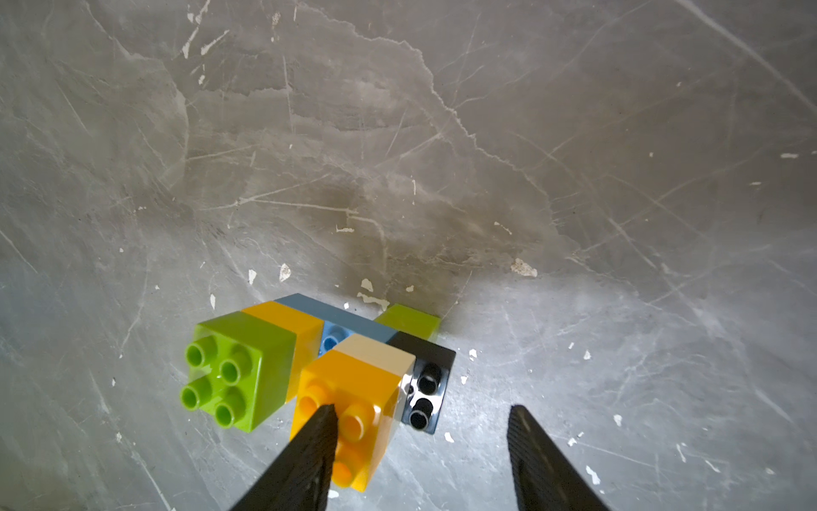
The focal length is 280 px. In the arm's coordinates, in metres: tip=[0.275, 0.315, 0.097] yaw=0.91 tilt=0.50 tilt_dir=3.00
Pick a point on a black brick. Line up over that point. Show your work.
Black brick: at (426, 368)
Spot straight below the gripper: (439, 377)
Gap right in the picture ~ -0.007 m
Gap up in the picture ~ 0.004 m
Picture right, in the arm's axes = (cos(yaw), sin(yaw)) = (cos(0.91), sin(0.91)) = (0.614, 0.790)
Picture up, in the arm's axes = (-sin(yaw), cos(yaw)) = (-0.790, 0.614)
Move = gap right * picture right + gap up * picture up = -0.007 * (0.614, 0.790) + 0.004 * (-0.790, 0.614) = (-0.007, -0.003) m
New position = tip + move = (0.275, 0.315) + (-0.007, -0.003) = (0.268, 0.312) m
Length of the move = sqrt((-0.007)**2 + (-0.003)**2) = 0.008 m
Lined up to begin with (within 0.02 m)? 0.008 < 0.02, so yes
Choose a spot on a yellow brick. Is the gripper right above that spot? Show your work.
Yellow brick: at (354, 389)
Spot straight below the gripper: (439, 377)
Gap right in the picture ~ -0.021 m
Gap up in the picture ~ 0.010 m (as if seen from straight overhead; perspective puts the point's pixel below the landing spot)
Picture right, in the arm's axes = (cos(yaw), sin(yaw)) = (cos(0.91), sin(0.91)) = (0.614, 0.790)
Picture up, in the arm's axes = (-sin(yaw), cos(yaw)) = (-0.790, 0.614)
Move = gap right * picture right + gap up * picture up = -0.021 * (0.614, 0.790) + 0.010 * (-0.790, 0.614) = (-0.021, -0.010) m
New position = tip + move = (0.275, 0.315) + (-0.021, -0.010) = (0.254, 0.305) m
Length of the move = sqrt((-0.021)**2 + (-0.010)**2) = 0.023 m
Lined up (within 0.02 m)? 0.023 >= 0.02, so no
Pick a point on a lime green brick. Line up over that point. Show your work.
Lime green brick: at (239, 371)
Spot straight below the gripper: (439, 377)
Gap right in the picture ~ -0.067 m
Gap up in the picture ~ 0.011 m
Picture right, in the arm's axes = (cos(yaw), sin(yaw)) = (cos(0.91), sin(0.91)) = (0.614, 0.790)
Picture up, in the arm's axes = (-sin(yaw), cos(yaw)) = (-0.790, 0.614)
Move = gap right * picture right + gap up * picture up = -0.067 * (0.614, 0.790) + 0.011 * (-0.790, 0.614) = (-0.050, -0.046) m
New position = tip + move = (0.275, 0.315) + (-0.050, -0.046) = (0.225, 0.269) m
Length of the move = sqrt((-0.050)**2 + (-0.046)**2) = 0.068 m
Lined up to begin with (within 0.02 m)? 0.068 >= 0.02, so no
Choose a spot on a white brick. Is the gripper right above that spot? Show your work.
White brick: at (376, 354)
Spot straight below the gripper: (439, 377)
Gap right in the picture ~ -0.023 m
Gap up in the picture ~ 0.014 m
Picture right, in the arm's axes = (cos(yaw), sin(yaw)) = (cos(0.91), sin(0.91)) = (0.614, 0.790)
Picture up, in the arm's axes = (-sin(yaw), cos(yaw)) = (-0.790, 0.614)
Move = gap right * picture right + gap up * picture up = -0.023 * (0.614, 0.790) + 0.014 * (-0.790, 0.614) = (-0.025, -0.010) m
New position = tip + move = (0.275, 0.315) + (-0.025, -0.010) = (0.250, 0.305) m
Length of the move = sqrt((-0.025)**2 + (-0.010)**2) = 0.027 m
Lined up (within 0.02 m)? 0.027 >= 0.02, so no
